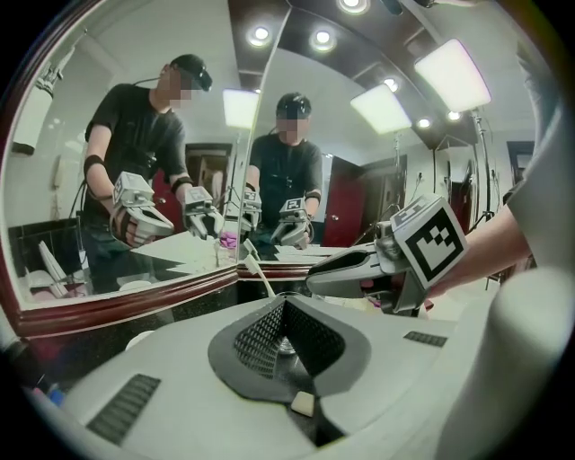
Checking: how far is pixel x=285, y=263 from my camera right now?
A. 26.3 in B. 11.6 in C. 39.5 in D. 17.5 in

B

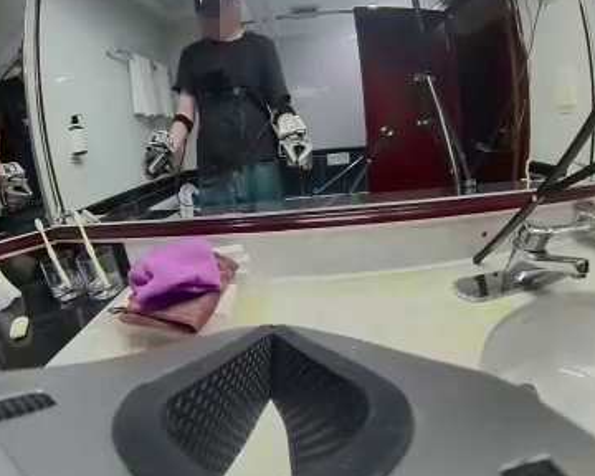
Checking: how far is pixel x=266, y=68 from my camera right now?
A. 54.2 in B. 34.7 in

B

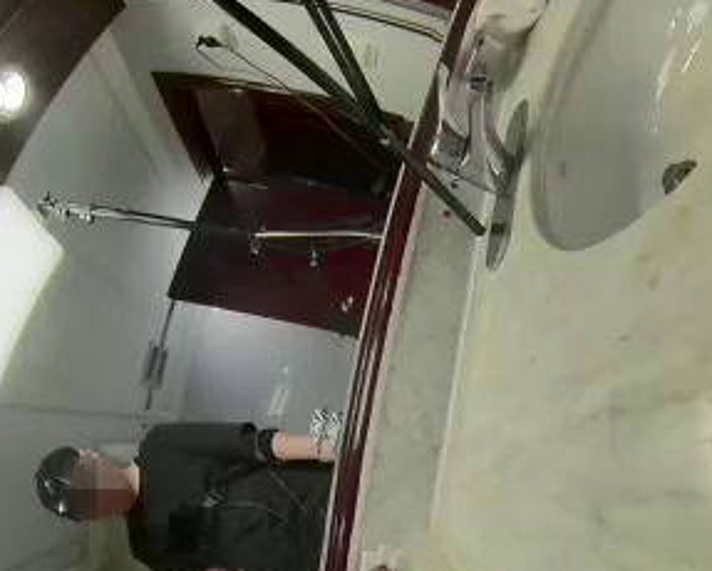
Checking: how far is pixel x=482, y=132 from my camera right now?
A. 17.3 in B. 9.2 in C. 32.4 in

A

